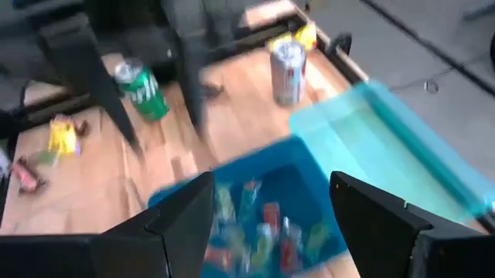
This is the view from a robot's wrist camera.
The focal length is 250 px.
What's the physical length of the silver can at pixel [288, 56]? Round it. 12 cm
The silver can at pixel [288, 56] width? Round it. 6 cm
